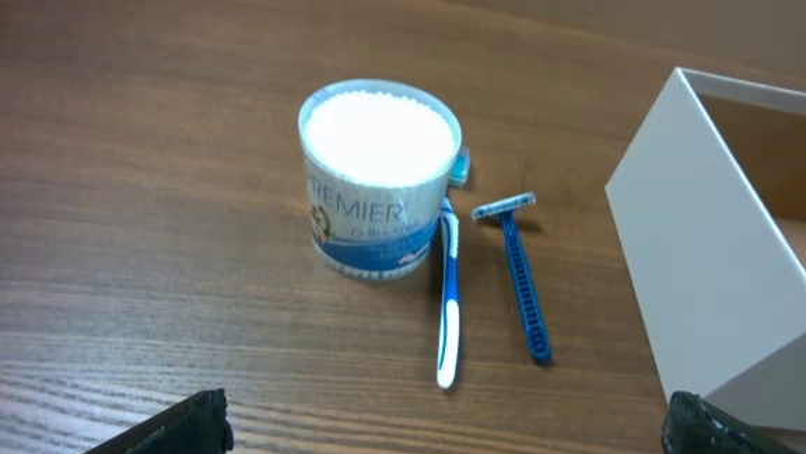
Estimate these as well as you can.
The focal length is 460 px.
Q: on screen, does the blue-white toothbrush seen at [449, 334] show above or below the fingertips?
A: above
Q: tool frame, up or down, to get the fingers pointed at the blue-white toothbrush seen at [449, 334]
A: down
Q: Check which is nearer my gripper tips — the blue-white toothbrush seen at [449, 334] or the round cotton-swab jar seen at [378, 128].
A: blue-white toothbrush
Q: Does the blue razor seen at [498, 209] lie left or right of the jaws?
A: right
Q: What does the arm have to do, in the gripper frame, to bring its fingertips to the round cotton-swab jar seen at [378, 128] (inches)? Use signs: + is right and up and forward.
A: (-1.4, 1.1, 6.2)
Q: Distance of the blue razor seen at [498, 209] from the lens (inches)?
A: 11.7
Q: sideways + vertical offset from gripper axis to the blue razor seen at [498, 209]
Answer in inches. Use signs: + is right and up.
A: (1.3, -1.3)
